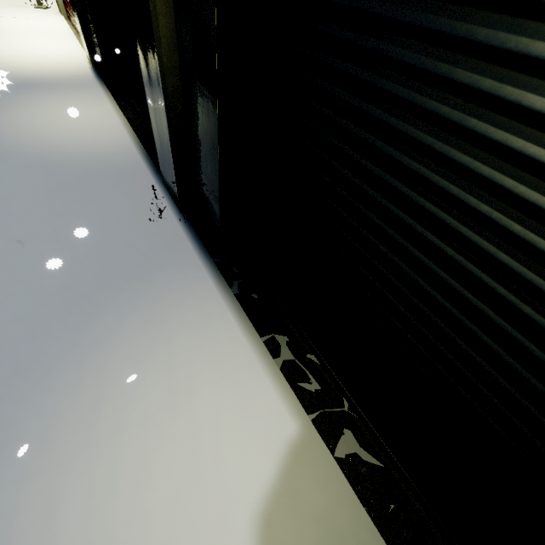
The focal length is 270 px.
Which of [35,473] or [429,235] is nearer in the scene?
[429,235]

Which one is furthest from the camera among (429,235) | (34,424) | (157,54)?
(157,54)

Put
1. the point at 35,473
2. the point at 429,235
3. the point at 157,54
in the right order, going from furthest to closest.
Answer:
the point at 157,54 → the point at 35,473 → the point at 429,235

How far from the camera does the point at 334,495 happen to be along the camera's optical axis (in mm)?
2234

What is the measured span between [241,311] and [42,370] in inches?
78.3

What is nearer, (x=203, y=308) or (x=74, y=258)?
(x=203, y=308)

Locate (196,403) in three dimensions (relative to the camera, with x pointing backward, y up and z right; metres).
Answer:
(-2.56, -1.23, -0.72)

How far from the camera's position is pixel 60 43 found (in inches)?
379

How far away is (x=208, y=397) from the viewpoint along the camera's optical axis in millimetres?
2598

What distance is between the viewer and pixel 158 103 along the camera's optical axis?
3.40 m

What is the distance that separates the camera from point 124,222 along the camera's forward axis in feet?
13.2

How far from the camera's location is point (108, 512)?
2010 millimetres

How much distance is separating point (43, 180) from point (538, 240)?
6041 mm

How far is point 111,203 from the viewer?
4.28 metres

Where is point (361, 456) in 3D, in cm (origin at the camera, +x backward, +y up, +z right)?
(-257, -174, 84)

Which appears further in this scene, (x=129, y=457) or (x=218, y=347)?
(x=218, y=347)

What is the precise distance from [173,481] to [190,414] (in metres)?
0.49

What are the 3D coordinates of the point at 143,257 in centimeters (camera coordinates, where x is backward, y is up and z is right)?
(-365, 20, -173)

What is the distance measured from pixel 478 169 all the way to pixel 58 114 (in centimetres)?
807

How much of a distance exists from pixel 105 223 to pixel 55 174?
170 centimetres

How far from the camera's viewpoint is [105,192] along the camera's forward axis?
446 centimetres

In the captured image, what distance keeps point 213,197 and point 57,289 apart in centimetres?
211

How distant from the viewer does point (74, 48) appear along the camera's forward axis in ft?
31.0
